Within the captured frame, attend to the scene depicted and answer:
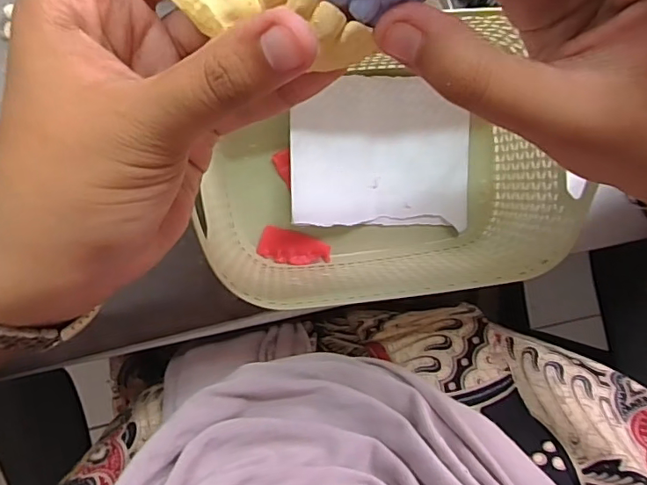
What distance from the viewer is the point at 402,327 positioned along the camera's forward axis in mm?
275

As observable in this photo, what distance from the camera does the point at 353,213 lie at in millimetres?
293

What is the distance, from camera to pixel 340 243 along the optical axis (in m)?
0.299

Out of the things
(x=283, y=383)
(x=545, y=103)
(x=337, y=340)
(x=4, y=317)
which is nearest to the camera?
(x=545, y=103)

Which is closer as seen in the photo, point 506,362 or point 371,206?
point 506,362

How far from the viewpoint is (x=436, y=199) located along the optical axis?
304mm

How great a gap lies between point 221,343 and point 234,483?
0.379ft

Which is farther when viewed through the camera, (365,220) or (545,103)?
(365,220)

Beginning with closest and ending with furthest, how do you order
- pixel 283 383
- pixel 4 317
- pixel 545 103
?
1. pixel 545 103
2. pixel 4 317
3. pixel 283 383

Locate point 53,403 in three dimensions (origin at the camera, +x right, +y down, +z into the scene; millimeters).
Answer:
(-207, 124, 413)

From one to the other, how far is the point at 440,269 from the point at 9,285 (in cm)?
18.4

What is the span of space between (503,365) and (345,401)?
0.265ft

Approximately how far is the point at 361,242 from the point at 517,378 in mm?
108

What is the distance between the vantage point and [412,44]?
134mm

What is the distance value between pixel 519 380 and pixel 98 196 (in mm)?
199

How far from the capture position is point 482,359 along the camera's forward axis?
0.842ft

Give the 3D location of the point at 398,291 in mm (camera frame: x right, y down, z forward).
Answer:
(33, 21, 232)

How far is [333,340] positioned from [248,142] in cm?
11.8

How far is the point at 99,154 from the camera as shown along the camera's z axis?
0.463 ft

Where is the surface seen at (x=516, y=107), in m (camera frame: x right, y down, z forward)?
(0.049, -0.034, 0.133)

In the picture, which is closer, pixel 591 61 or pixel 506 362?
pixel 591 61

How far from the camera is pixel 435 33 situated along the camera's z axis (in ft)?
0.427

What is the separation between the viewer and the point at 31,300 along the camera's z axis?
6.39 inches
